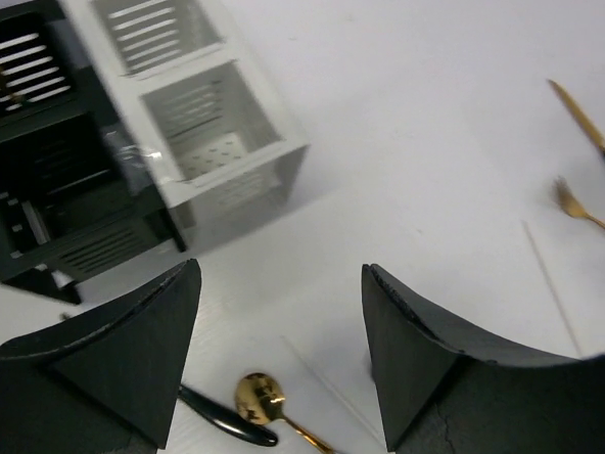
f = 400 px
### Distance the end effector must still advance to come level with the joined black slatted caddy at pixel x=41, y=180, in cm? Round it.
14

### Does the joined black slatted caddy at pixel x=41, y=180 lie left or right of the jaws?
left

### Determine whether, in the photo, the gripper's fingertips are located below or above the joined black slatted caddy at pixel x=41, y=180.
below

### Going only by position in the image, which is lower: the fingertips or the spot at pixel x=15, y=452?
the spot at pixel x=15, y=452

